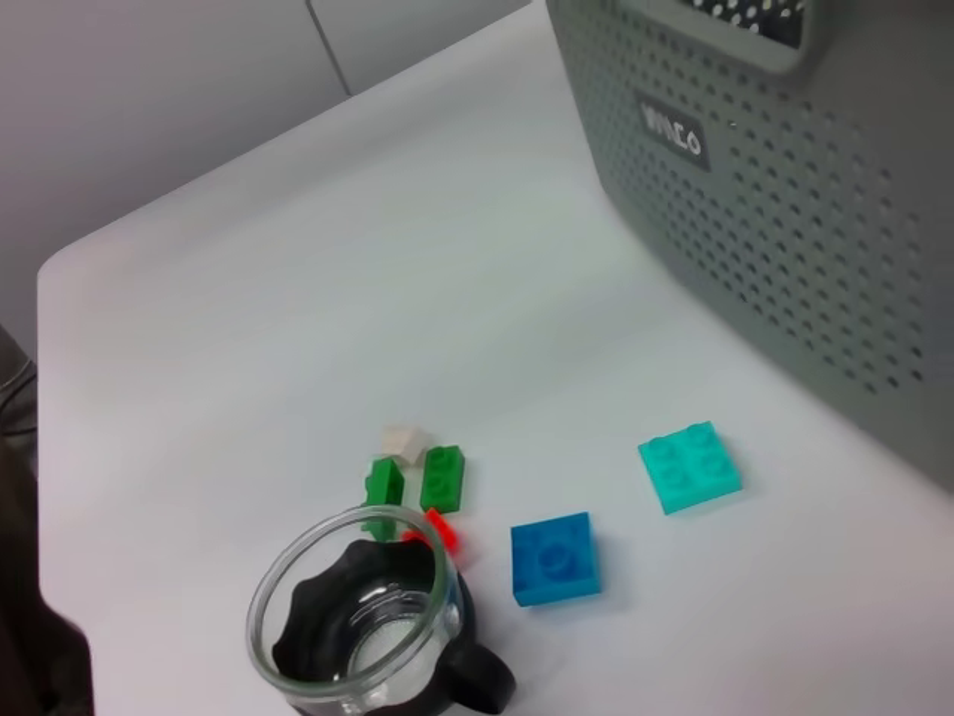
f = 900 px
How broad is the teal block at (690, 466) in meters? Return JSON.
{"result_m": 0.032}
The teal block at (690, 466) and the grey-green storage bin: which is further from the camera? Return JSON.
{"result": "teal block"}
I want to know how far the grey-green storage bin at (769, 134) is from the teal block at (690, 466). Answer in meters. Return JSON.
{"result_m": 0.133}
